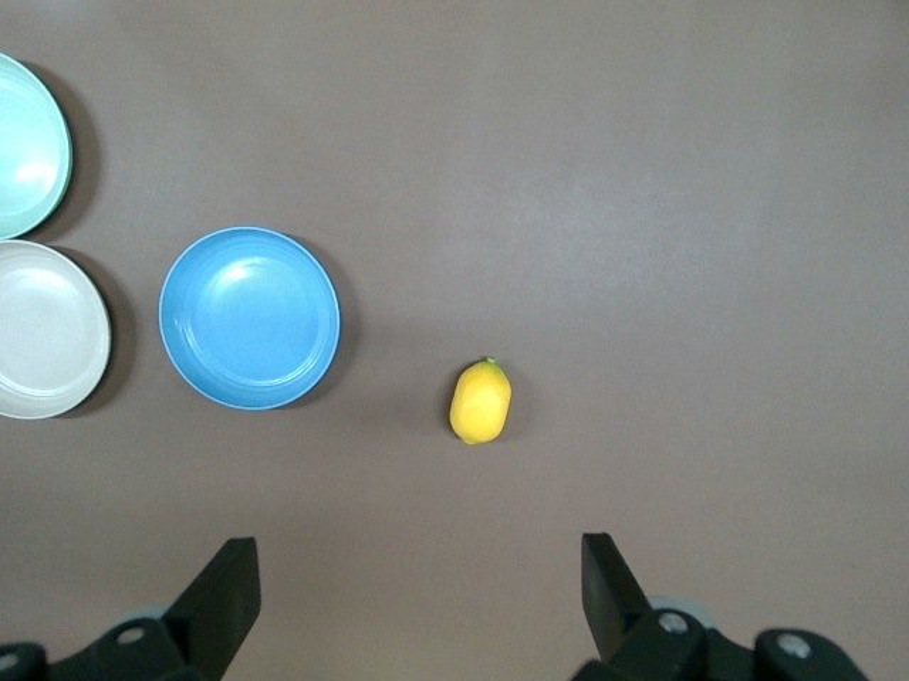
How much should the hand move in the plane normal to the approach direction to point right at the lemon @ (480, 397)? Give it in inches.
Right: 1.5 in and down: 1.6 in.

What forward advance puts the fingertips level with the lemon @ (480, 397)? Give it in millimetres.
387 mm.

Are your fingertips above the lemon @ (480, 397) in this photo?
No.

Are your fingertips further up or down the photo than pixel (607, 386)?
Down.

